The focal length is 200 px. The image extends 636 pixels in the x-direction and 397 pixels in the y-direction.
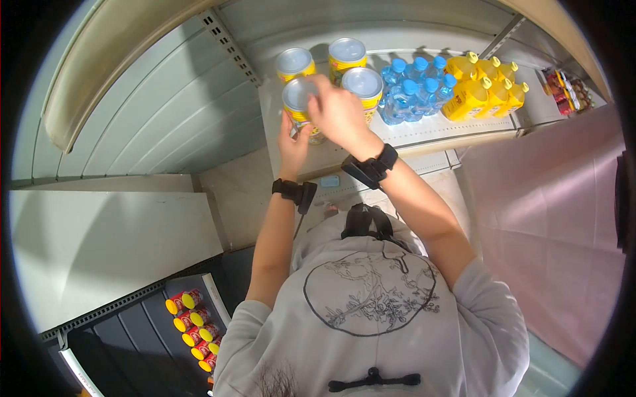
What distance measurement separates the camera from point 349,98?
25.2cm

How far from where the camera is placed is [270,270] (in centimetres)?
32.7

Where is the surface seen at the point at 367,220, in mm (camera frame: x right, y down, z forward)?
(94, 36, 408)

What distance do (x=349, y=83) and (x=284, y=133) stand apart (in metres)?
0.162

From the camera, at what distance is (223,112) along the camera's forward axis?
0.686m

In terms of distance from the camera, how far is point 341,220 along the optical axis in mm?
417

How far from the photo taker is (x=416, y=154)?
1.833 ft

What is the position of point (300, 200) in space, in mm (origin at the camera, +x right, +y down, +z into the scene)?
(-43, -3, 415)

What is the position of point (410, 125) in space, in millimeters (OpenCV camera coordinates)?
(250, -216, 503)

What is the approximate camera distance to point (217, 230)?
1.343m

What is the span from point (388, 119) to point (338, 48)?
0.240 m

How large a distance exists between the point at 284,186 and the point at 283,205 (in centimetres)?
3.7

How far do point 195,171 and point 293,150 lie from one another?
1151 mm

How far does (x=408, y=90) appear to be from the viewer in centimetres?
35.3

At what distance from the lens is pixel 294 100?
336 mm

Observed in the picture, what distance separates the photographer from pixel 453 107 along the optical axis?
440 mm
